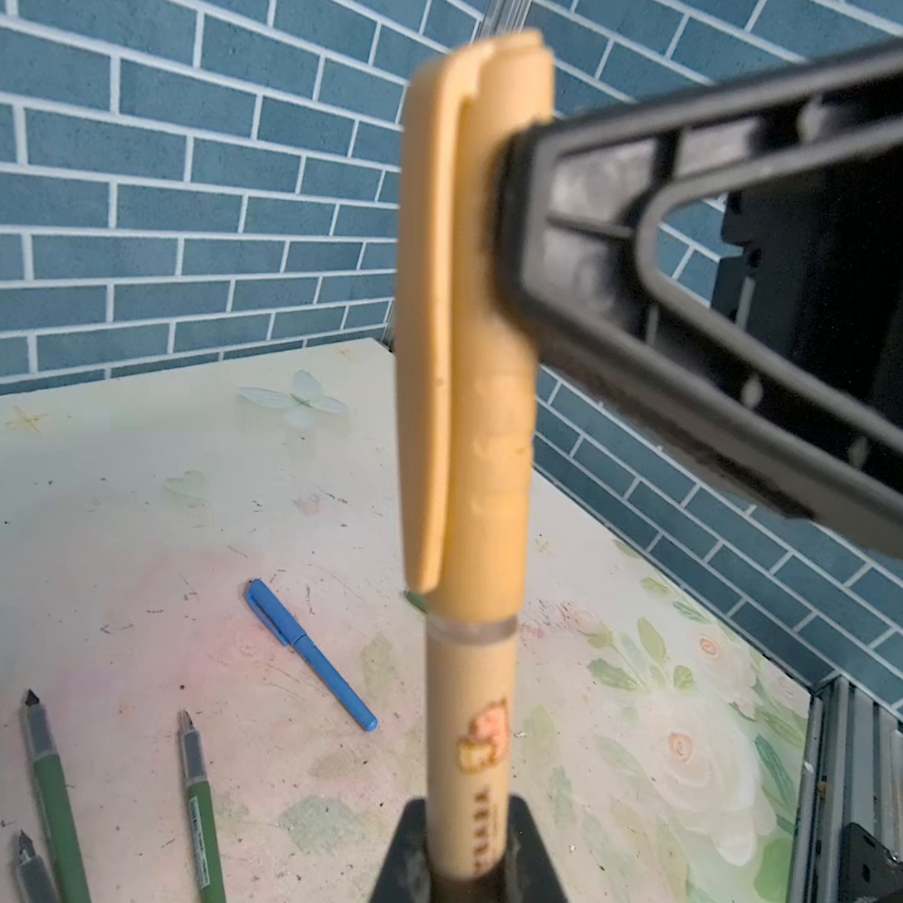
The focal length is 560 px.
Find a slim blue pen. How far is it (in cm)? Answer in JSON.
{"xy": [269, 609], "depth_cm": 40.6}
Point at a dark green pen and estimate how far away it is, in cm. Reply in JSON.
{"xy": [197, 789], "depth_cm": 30.7}
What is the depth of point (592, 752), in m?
0.435
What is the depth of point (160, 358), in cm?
55.8
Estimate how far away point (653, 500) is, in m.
0.713
